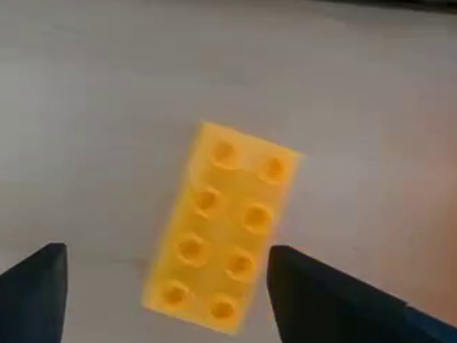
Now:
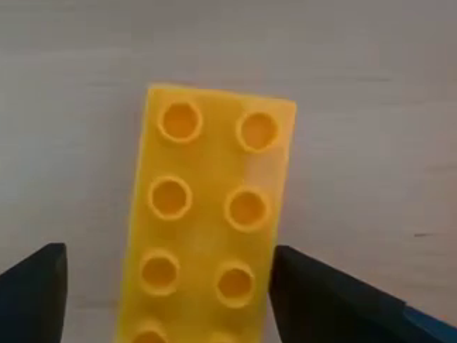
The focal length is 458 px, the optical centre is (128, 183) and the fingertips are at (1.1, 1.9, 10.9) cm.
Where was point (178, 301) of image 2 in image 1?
[199, 270]
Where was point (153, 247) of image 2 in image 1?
[189, 233]
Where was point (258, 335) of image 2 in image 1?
[249, 300]
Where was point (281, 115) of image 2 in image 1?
[290, 162]
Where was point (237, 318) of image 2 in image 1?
[237, 287]
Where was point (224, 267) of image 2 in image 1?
[235, 254]
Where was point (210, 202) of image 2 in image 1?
[233, 210]
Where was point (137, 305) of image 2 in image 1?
[171, 269]
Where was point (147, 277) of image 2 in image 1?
[182, 252]
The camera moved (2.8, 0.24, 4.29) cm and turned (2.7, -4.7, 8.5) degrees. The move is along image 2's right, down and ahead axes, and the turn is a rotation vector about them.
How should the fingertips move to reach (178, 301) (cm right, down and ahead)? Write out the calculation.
Same point in image 1: (199, 270)
Lens distortion: small
Without the rotation = (199, 270) rotated by (-2.7, 4.7, -8.5) degrees = (253, 280)
Shift in x = 253 - 178 = 75 px
Pixels from centre = 253 - 128 = 125 px
Depth = (focal length * move right - pixels from centre * move ahead) / shift = (458 * 2.8 - 125 * 4.29) / 75 = (1282.4 - 536.25) / 75 = 746.15 / 75 = 9.9 cm
Right of the camera = (x - centre x) * depth / focal length = (178 - 128) * 9.9 / 458 = 1.1 cm
Down from the camera = (y - centre y) * depth / focal length = (301 - 183) * 9.9 / 458 = 2.6 cm
From the fingertips = (right, down, depth) - fingertips = (1.1, 2.6, 9.9) - (1.1, 1.9, 10.9) = (0.0, 0.7, -1.0) cm
Between the fingers? yes
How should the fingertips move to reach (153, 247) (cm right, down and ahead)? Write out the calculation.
Same point in image 1: (189, 233)
Lens distortion: small
Without the rotation = (189, 233) rotated by (-2.7, 4.7, -8.5) degrees = (237, 243)
Shift in x = 237 - 153 = 84 px
Pixels from centre = 237 - 128 = 109 px
Depth = (focal length * move right - pixels from centre * move ahead) / shift = (458 * 2.8 - 109 * 4.29) / 84 = (1282.4 - 467.61) / 84 = 814.79 / 84 = 9.7 cm
Right of the camera = (x - centre x) * depth / focal length = (153 - 128) * 9.7 / 458 = 0.5 cm
Down from the camera = (y - centre y) * depth / focal length = (247 - 183) * 9.7 / 458 = 1.4 cm
From the fingertips = (right, down, depth) - fingertips = (0.5, 1.4, 9.7) - (1.1, 1.9, 10.9) = (-0.6, -0.5, -1.2) cm
Between the fingers? yes
